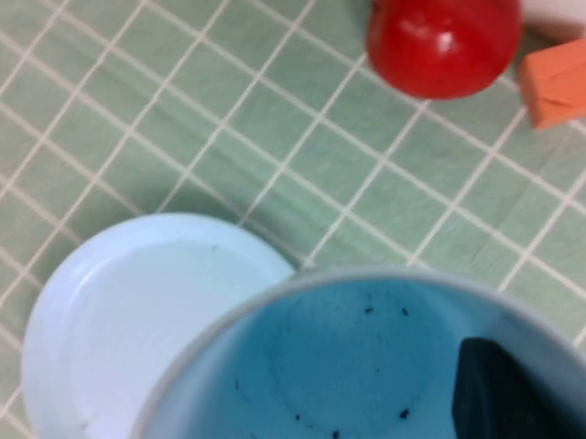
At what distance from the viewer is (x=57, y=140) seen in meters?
0.408

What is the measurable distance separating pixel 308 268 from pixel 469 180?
0.119m

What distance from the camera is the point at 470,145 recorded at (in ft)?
1.196

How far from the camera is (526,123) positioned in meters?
0.362

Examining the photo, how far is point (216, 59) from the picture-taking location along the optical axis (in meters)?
0.403

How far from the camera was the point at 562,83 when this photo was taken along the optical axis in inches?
12.82

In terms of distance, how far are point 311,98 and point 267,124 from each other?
0.117 feet

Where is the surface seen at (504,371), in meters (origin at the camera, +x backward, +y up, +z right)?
(-0.097, -0.025, 0.038)

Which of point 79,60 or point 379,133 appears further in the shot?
point 79,60

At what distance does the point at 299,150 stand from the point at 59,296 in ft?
0.617

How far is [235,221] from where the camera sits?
37.9 cm

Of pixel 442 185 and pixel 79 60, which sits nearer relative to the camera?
pixel 442 185

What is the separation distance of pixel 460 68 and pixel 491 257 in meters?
0.119

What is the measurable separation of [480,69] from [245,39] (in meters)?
0.171

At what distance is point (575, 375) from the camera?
0.318 feet

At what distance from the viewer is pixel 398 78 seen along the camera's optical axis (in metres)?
0.335

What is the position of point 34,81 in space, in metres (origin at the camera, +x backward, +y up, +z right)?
(-0.420, 0.109, -0.189)

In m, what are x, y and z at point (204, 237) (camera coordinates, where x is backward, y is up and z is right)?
(-0.367, -0.008, -0.054)

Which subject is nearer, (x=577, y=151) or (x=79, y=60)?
(x=577, y=151)

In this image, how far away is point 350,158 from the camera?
37.4 centimetres

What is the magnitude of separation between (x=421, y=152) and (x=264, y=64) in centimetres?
12.8
